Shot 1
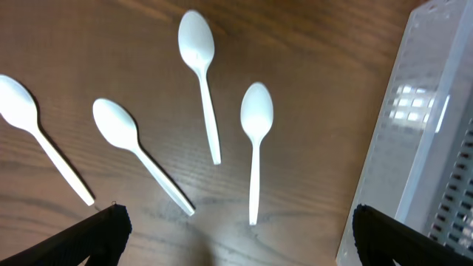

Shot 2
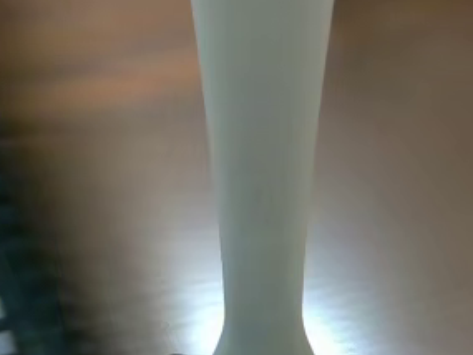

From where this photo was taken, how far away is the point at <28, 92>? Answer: 0.225 metres
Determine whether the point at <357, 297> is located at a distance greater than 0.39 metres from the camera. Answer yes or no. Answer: no
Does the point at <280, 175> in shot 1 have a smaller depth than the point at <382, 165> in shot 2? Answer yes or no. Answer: no
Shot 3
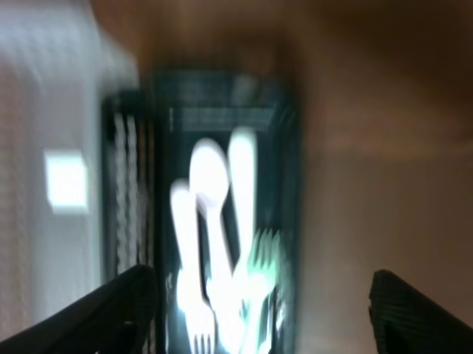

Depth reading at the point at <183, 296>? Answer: 0.290 metres
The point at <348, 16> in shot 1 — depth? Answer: 0.266 metres
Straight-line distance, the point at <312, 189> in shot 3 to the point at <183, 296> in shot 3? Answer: 0.149 metres
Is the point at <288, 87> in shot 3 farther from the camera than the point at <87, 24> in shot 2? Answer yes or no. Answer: yes
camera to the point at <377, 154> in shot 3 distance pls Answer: 0.266 metres
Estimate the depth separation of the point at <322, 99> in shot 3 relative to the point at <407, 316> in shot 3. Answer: 0.197 metres
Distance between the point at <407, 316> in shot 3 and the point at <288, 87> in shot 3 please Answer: 0.227 metres
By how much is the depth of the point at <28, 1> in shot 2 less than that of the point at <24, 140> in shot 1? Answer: 0.048 metres
